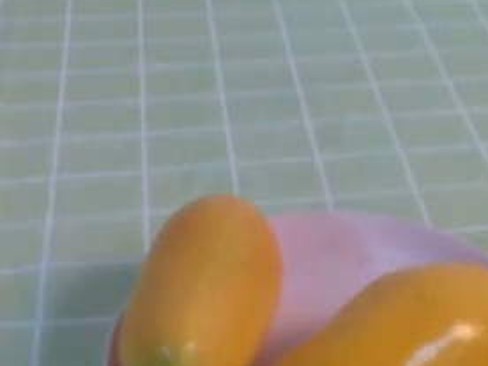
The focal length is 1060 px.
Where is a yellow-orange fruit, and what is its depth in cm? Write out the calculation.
Location: (202, 308)
Edges: (139, 278), (265, 333)
Size in pixels = √((265 - 139)² + (333 - 278)²) = 137 px
Physical size ≈ 5.6 cm
Depth = focal length · physical size / size in pixels = 1060 · 5.6 / 137 = 43.3 cm
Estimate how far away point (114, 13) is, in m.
0.754
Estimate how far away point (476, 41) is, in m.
0.735
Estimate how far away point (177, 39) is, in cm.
72.3
